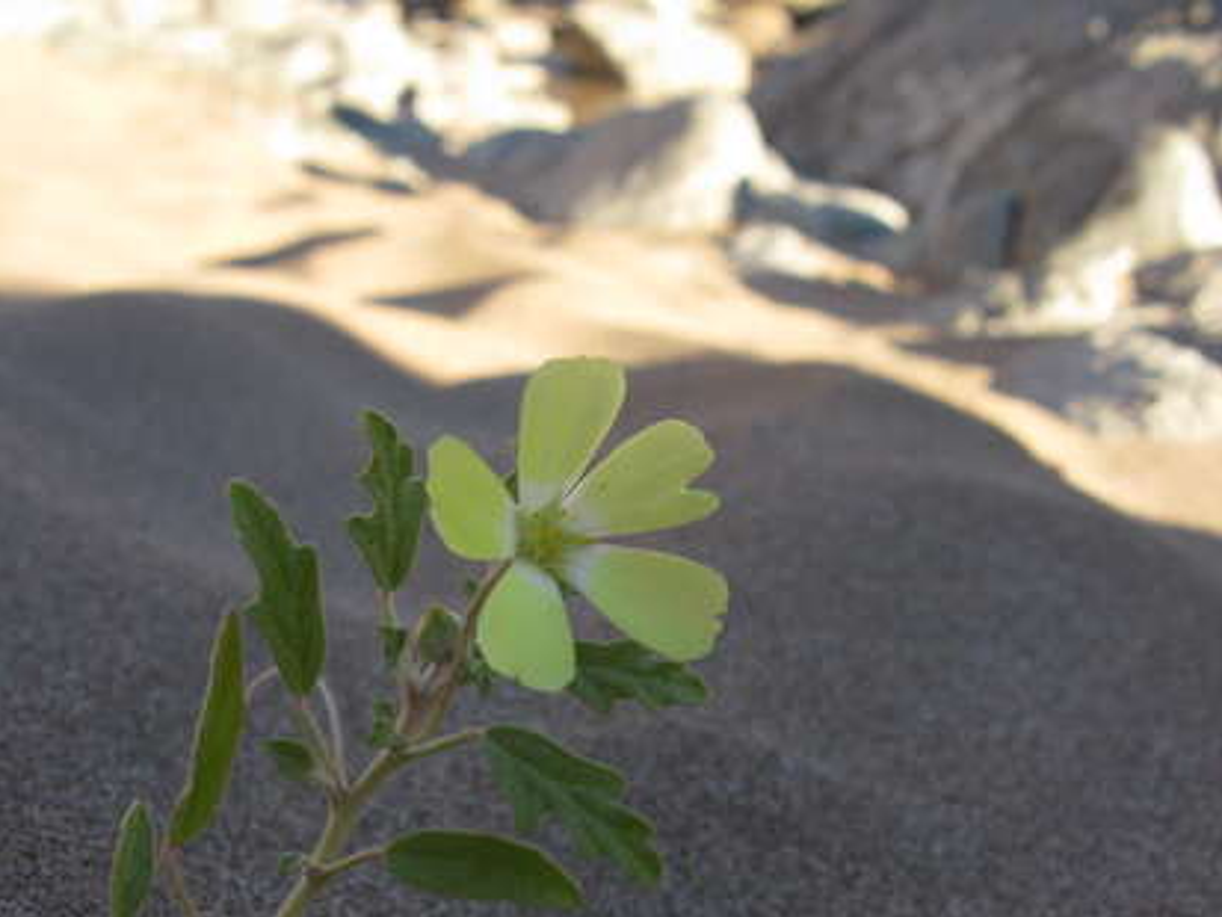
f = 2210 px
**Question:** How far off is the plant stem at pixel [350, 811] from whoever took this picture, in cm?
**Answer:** 28.1 centimetres

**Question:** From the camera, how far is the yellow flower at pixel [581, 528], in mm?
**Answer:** 266 millimetres

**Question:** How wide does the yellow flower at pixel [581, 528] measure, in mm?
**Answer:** 36 millimetres

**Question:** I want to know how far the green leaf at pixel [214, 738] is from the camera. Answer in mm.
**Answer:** 278 millimetres

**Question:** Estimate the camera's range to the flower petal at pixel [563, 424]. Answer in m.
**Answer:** 0.267 metres

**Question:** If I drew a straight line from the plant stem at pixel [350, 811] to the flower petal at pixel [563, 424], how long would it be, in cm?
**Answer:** 5.8 centimetres

